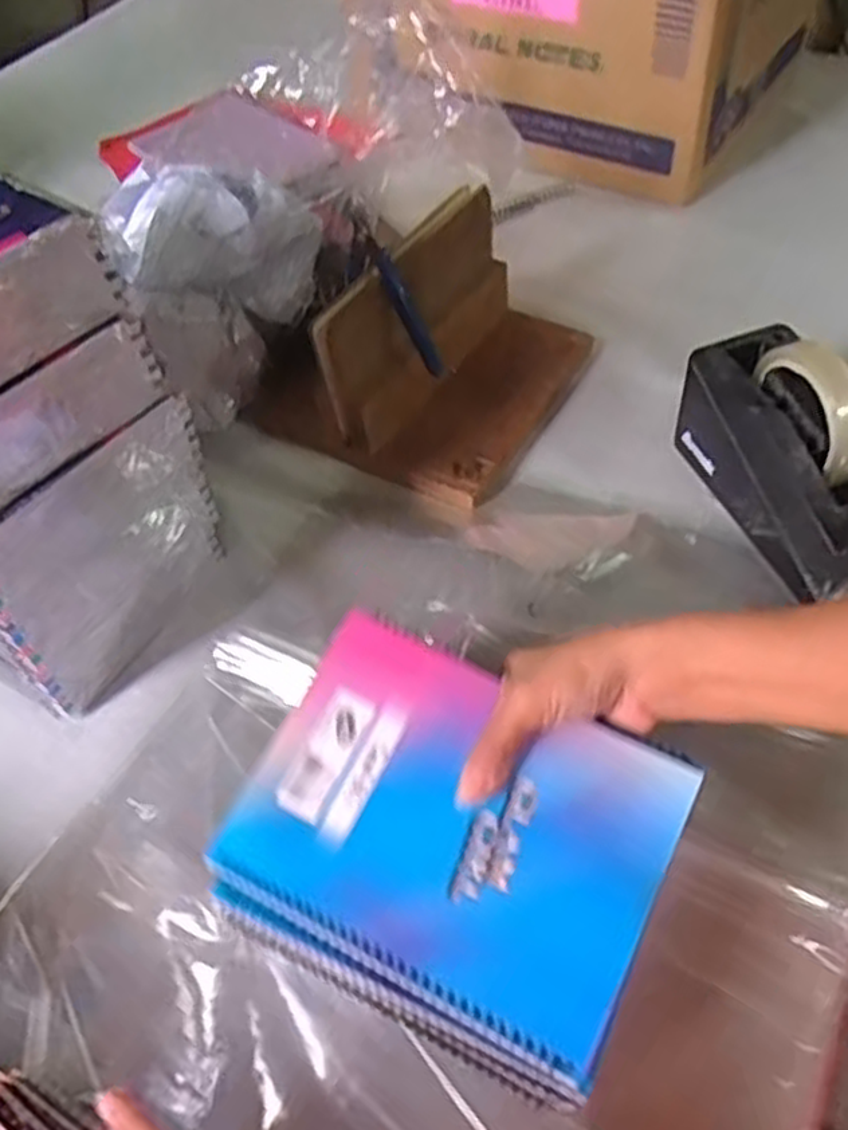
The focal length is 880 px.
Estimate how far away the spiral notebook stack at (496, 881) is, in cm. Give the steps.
Opposite edges: (250, 775), (638, 952)
Physical span ≈ 21.2 cm
Apparent span = √((638 − 250)² + (952 − 775)²) = 426 px
Depth = focal length × physical span / apparent span = 880 × 21.2 / 426 = 43.8 cm
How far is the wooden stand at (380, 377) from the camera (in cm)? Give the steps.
Opposite edges: (243, 419), (491, 213)
Physical span ≈ 25.3 cm
Apparent span = √((491 − 243)² + (419 − 213)²) = 322 px
Depth = focal length × physical span / apparent span = 880 × 25.3 / 322 = 69.1 cm
